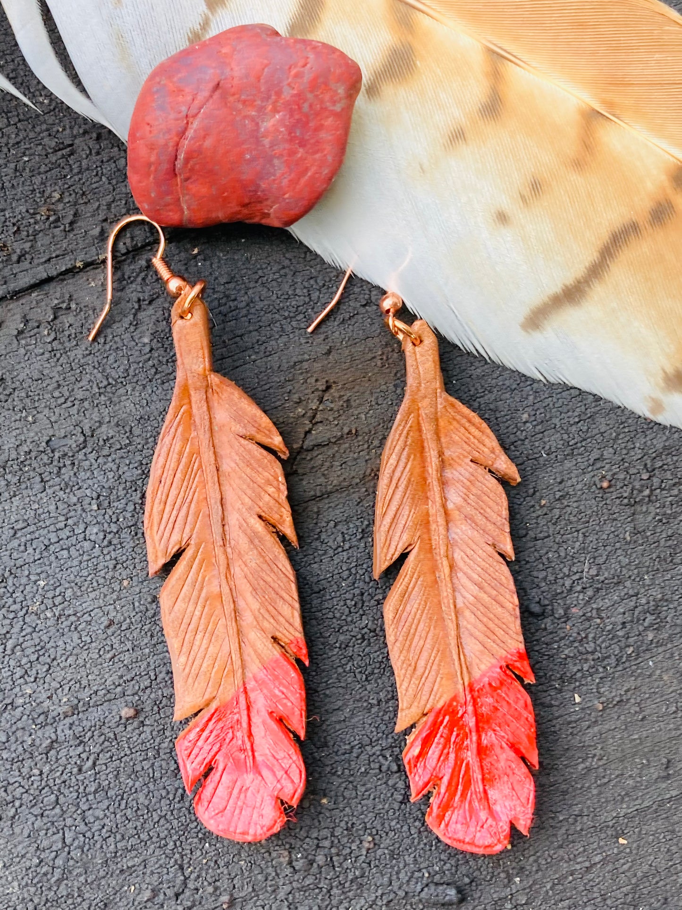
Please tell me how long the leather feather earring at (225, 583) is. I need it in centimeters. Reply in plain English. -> 7 cm end to end.
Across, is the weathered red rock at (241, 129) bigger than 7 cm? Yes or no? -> no
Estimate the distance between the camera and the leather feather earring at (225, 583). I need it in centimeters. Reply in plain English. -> Around 12 cm.
